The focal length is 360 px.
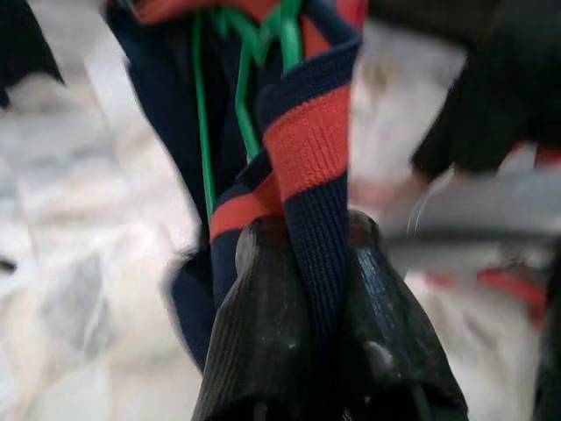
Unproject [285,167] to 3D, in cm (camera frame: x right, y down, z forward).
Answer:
(0.0, -0.8, 6.3)

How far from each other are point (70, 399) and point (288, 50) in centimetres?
94.0

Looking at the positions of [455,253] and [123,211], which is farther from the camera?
[123,211]

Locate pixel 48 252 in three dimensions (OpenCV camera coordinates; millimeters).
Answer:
(-610, 109, 901)

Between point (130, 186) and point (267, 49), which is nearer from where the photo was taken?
point (267, 49)

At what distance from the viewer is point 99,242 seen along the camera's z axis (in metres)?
0.921

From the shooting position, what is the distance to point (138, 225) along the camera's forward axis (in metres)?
0.949

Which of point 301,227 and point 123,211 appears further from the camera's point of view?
point 123,211

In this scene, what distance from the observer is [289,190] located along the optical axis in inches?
2.51

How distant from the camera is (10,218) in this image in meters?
0.936

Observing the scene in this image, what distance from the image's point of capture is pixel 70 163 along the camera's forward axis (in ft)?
3.376

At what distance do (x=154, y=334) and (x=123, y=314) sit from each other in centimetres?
9.4

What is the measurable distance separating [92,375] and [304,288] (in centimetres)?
91.7

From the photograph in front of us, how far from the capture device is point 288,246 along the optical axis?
0.067 m

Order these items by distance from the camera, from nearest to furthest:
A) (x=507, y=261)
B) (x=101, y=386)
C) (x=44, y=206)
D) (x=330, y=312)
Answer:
(x=330, y=312) → (x=507, y=261) → (x=101, y=386) → (x=44, y=206)

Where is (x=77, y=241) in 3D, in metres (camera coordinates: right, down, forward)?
(-0.544, 0.084, 0.918)

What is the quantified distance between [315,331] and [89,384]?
3.007 feet

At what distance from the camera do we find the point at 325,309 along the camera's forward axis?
61 millimetres

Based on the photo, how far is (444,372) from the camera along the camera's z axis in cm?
5.9

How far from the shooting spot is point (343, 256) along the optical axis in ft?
0.205

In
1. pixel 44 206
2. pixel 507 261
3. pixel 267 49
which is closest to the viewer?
pixel 267 49

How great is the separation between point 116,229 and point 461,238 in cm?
86.5
